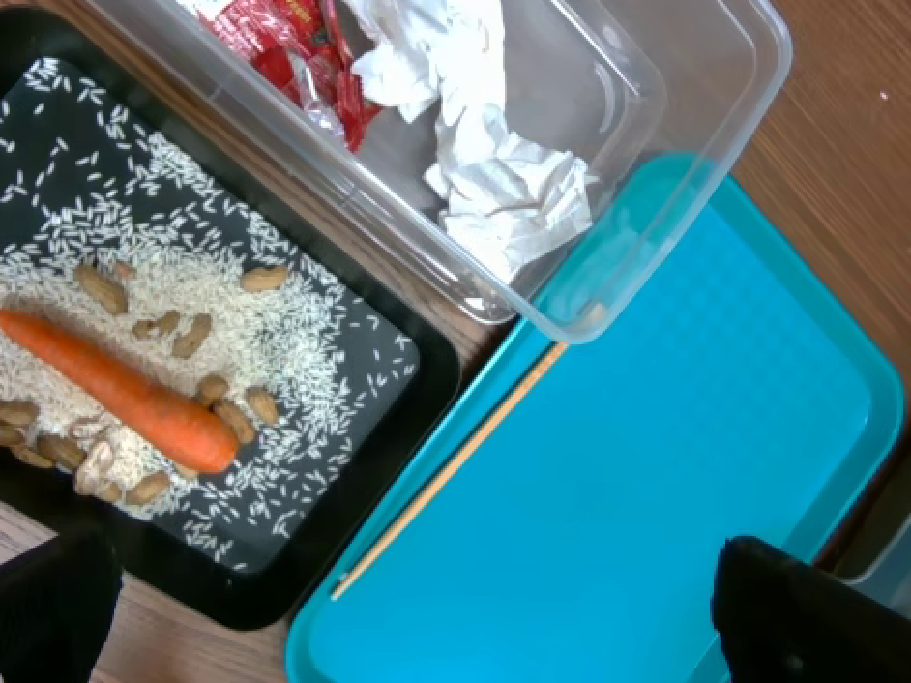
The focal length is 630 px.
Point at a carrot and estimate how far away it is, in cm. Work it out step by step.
Position in the image: (176, 424)
Edges: (2, 309), (230, 462)
Size in pixels = √((230 - 2)² + (462 - 309)²) = 275 px
Actual size ≈ 13.0 cm
Distance from the camera = focal length · actual size / size in pixels = 630 · 13.0 / 275 = 29.8 cm
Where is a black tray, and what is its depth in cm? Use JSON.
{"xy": [18, 35], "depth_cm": 28.1}
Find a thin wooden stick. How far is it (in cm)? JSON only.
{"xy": [401, 521], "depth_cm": 37.4}
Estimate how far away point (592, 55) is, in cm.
37.1
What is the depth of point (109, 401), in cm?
30.0
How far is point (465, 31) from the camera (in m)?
0.306
